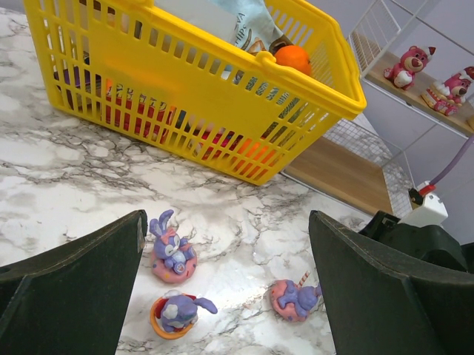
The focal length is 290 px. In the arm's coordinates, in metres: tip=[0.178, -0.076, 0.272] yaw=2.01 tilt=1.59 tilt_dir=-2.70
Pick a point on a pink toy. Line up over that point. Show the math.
Pink toy: pixel (415, 59)
Where the gripper would land: (141, 333)
Gap right in the picture ≈ 0.279 m
Gap up in the picture ≈ 0.330 m
Picture right, in the arm's axes = (cos(yaw), sin(yaw)) = (cos(2.01), sin(2.01)) = (-0.425, 0.905)
Picture up, in the arm's axes = (-sin(yaw), cos(yaw)) = (-0.905, -0.425)
Move = gap right × picture right + gap up × picture up = 0.279 × (-0.425, 0.905) + 0.330 × (-0.905, -0.425) = (-0.417, 0.112) m
Goal = tip + move = (0.178, -0.076) + (-0.417, 0.112) = (-0.239, 0.036) m
Length of the move = √((-0.417)² + 0.112²) = 0.432 m
Lined up to begin with (within 0.02 m)? 0.432 ≥ 0.02, so no
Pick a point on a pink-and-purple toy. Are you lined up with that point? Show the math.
Pink-and-purple toy: pixel (175, 258)
Where the gripper would land: (141, 333)
Gap right in the picture ≈ 0.020 m
Gap up in the picture ≈ 0.083 m
Picture right, in the arm's axes = (cos(yaw), sin(yaw)) = (cos(2.01), sin(2.01)) = (-0.425, 0.905)
Picture up, in the arm's axes = (-sin(yaw), cos(yaw)) = (-0.905, -0.425)
Move = gap right × picture right + gap up × picture up = 0.020 × (-0.425, 0.905) + 0.083 × (-0.905, -0.425) = (-0.084, -0.017) m
Goal = tip + move = (0.178, -0.076) + (-0.084, -0.017) = (0.094, -0.093) m
Length of the move = √((-0.084)² + (-0.017)²) = 0.086 m
Lined up (within 0.02 m)? 0.086 ≥ 0.02, so no
